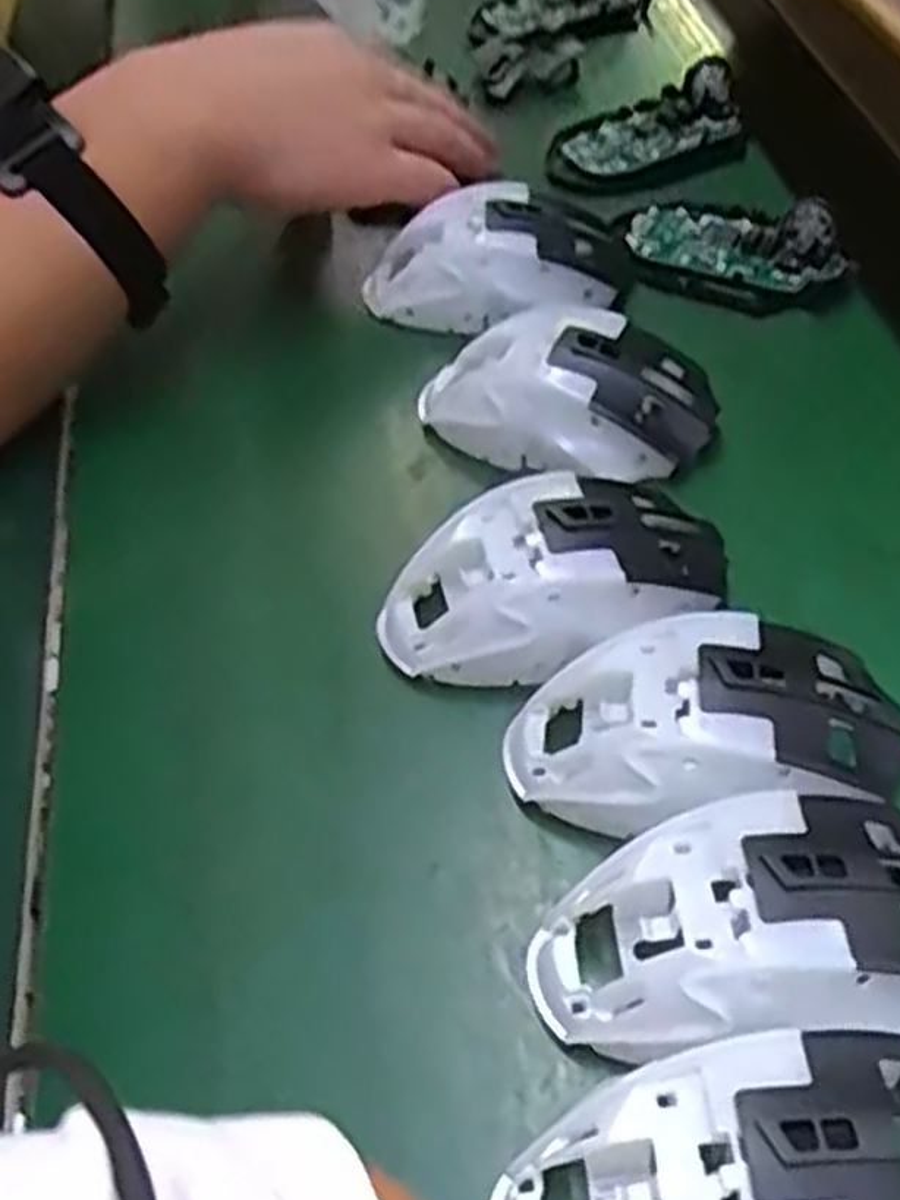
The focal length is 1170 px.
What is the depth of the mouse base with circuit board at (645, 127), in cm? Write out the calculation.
Opposite edges: (550, 181), (734, 88)
Real size ≈ 10.1 cm
Size in pixels = √((734 - 550)² + (181 - 88)²) = 206 px
Distance from the camera = focal length · real size / size in pixels = 1170 · 10.1 / 206 = 57.4 cm
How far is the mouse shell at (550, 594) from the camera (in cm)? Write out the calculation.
Opposite edges: (387, 660), (707, 521)
Real size ≈ 11.2 cm
Size in pixels = √((707 - 387)² + (660 - 521)²) = 349 px
Distance from the camera = focal length · real size / size in pixels = 1170 · 11.2 / 349 = 37.5 cm
